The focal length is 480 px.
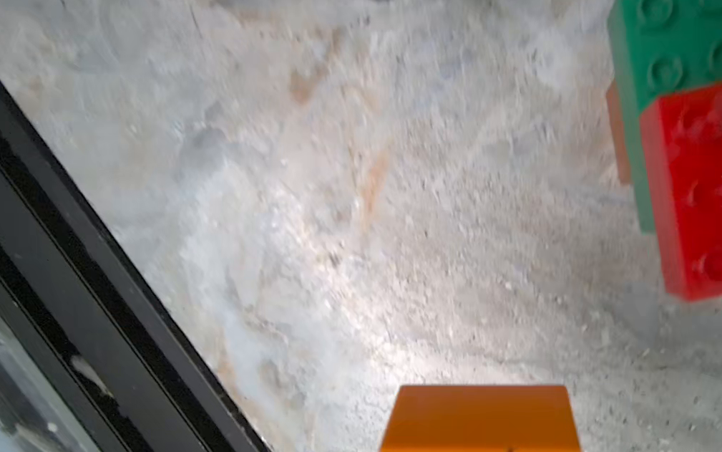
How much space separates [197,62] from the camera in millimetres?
211

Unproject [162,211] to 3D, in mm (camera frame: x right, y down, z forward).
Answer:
(-75, -3, 217)

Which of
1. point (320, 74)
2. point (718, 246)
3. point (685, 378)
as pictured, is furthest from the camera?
point (320, 74)

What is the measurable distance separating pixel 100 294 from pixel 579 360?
7.68 inches

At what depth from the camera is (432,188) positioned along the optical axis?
18.3cm

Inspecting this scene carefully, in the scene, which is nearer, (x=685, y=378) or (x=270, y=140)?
(x=685, y=378)

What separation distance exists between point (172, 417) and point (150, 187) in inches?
3.44

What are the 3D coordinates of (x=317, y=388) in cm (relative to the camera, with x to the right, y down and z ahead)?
(-1.6, 6.2, 19.8)

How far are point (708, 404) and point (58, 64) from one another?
0.28 metres

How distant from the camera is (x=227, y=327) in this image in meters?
0.21

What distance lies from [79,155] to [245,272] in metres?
0.08

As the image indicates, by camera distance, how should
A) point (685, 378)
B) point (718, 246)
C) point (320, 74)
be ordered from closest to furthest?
point (718, 246)
point (685, 378)
point (320, 74)

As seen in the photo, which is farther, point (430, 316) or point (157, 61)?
point (157, 61)

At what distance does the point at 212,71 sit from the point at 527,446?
0.18 m

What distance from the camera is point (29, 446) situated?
9.11 inches

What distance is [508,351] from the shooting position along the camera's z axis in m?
0.17

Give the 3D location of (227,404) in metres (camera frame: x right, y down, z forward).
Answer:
(-0.052, 0.069, 0.209)

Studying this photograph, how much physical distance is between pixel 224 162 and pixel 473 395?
0.15 m

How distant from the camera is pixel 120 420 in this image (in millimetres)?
227

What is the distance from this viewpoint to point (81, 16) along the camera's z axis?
22.5 centimetres

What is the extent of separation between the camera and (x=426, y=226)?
0.602 feet

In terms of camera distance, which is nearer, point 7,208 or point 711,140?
point 711,140

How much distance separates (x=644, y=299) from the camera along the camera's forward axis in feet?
0.52
